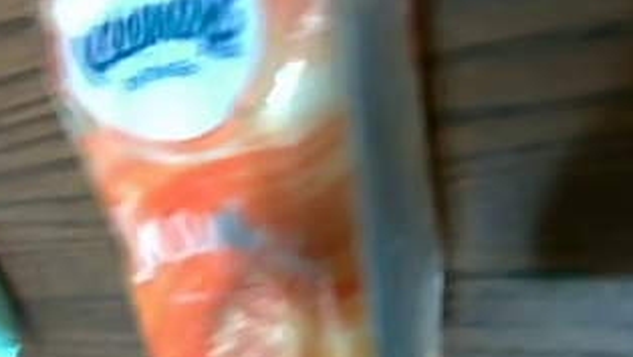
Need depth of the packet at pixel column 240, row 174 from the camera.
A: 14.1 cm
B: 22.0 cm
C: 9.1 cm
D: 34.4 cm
C
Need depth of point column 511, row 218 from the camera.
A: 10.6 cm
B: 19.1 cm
A
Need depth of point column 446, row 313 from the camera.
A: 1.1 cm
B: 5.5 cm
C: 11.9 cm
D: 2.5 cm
C
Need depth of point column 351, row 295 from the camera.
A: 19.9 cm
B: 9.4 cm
B
